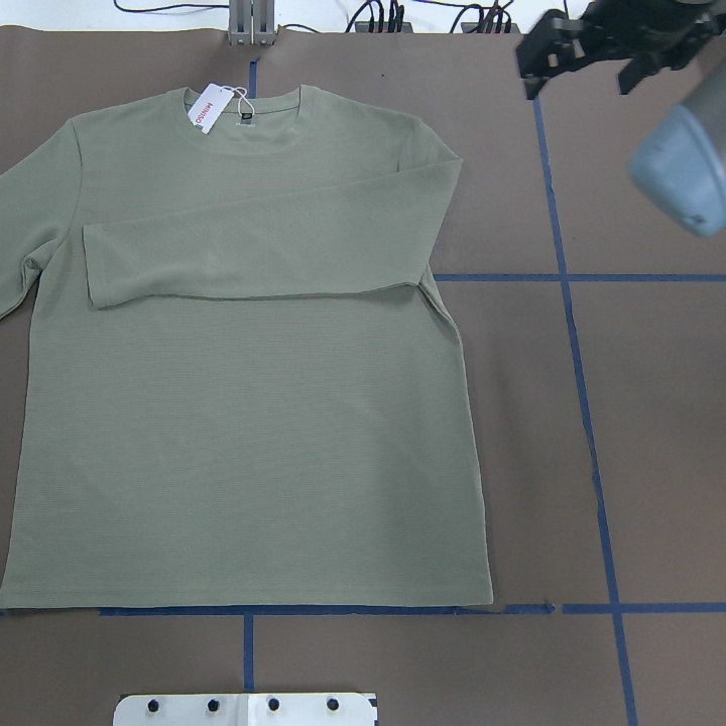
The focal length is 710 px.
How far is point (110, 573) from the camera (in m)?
0.765
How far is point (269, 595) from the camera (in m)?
0.759
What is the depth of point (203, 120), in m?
0.979
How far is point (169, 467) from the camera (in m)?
0.811
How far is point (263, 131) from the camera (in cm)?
97.5
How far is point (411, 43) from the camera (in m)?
1.037
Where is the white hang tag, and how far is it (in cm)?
(212, 103), 98.4 cm
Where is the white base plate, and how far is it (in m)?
(186, 709), 0.709 m
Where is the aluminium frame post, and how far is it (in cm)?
(252, 22), 99.0 cm
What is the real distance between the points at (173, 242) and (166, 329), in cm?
12.2
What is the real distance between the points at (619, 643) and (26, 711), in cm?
62.3
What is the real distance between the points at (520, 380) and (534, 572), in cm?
22.4
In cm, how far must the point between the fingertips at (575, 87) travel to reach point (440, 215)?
26.7
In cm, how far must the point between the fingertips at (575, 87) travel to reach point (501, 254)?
27.2
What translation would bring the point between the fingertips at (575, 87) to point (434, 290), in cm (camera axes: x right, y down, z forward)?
-8.4, 17.1, 21.6
